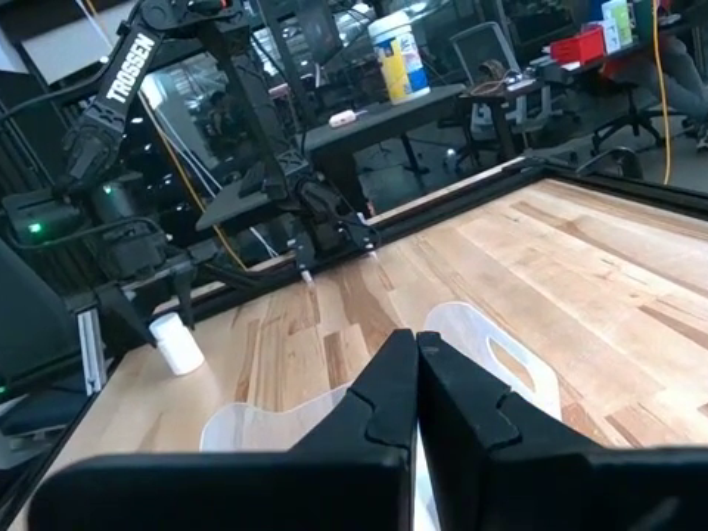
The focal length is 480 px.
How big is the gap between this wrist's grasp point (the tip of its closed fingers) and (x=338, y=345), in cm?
41.9

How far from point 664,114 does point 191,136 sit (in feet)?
10.034

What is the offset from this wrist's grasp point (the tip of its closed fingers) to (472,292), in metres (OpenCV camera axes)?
(0.113, 0.010, 0.402)

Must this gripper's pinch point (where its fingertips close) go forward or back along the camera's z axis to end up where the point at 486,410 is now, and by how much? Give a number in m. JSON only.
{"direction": "back", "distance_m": 0.041}

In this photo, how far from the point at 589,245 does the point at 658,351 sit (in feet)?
0.662

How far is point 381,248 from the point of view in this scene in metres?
0.758

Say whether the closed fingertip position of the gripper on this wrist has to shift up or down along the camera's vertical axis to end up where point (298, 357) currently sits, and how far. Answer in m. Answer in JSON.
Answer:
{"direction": "down", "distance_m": 0.083}

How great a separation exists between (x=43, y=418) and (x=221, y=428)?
146.3cm

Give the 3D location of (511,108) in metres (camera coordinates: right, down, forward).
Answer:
(0.983, -0.981, 2.935)

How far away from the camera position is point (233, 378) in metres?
0.551

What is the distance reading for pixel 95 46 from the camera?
3.108 metres

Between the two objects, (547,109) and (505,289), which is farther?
(547,109)

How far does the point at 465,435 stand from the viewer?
0.066 m

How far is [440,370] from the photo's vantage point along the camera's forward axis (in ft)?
0.269

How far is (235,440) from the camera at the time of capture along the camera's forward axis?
0.318 metres

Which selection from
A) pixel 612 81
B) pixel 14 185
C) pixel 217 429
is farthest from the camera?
pixel 612 81

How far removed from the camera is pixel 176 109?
10.952 ft

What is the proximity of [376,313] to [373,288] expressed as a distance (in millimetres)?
77

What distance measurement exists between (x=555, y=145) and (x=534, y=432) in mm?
3717

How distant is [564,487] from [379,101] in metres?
1.562

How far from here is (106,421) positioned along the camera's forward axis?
581mm

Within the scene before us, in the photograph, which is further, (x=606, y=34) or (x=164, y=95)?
(x=164, y=95)

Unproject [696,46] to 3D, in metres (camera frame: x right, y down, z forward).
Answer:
(2.318, -1.482, 3.099)

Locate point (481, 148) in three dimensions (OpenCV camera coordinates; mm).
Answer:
(893, -818, 3294)

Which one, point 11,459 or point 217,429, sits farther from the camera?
point 11,459

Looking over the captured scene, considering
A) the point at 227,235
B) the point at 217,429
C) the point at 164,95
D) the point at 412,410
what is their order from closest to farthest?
the point at 412,410
the point at 217,429
the point at 227,235
the point at 164,95

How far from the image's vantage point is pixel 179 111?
3344mm
